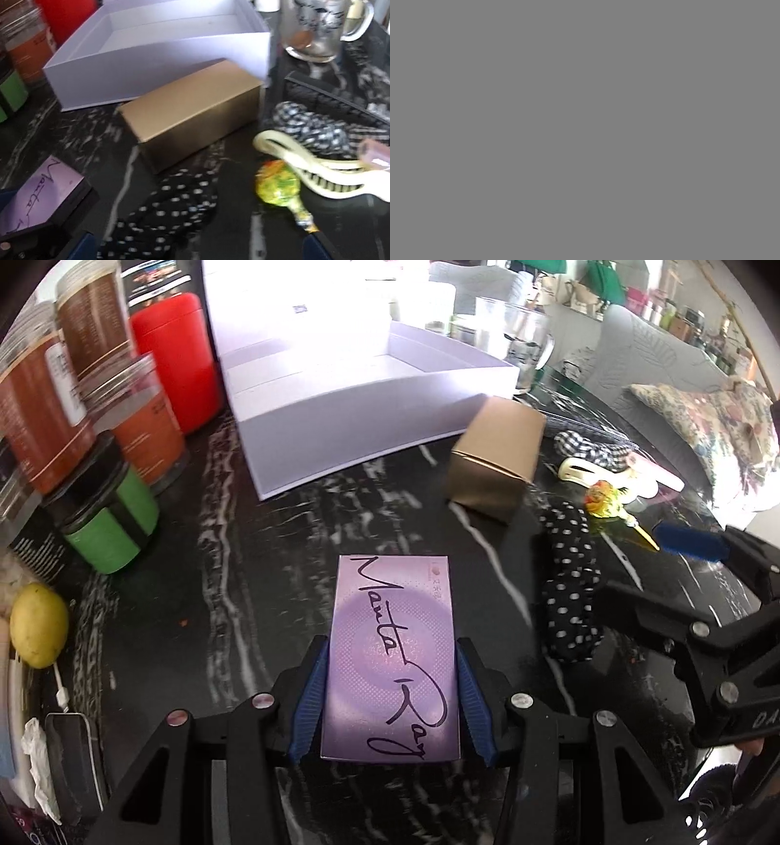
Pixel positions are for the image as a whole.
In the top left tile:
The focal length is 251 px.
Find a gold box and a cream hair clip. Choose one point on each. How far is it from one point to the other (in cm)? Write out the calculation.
Gold box: pixel (193, 119), depth ≈ 16.3 cm
Cream hair clip: pixel (327, 176), depth ≈ 14.0 cm
Difference in the image plane ≈ 9.0 cm
Depth difference = 16.3 - 14.0 = 2.3 cm
Total distance = √(difference in the image plane² + depth difference²) = √(9.0² + 2.3²) = 9.3 cm
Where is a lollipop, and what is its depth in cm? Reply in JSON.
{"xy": [280, 193], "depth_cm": 13.9}
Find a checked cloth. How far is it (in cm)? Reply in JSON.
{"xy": [319, 125], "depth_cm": 15.7}
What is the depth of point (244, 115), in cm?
18.7
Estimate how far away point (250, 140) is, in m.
0.192
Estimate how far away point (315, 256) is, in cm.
9.3
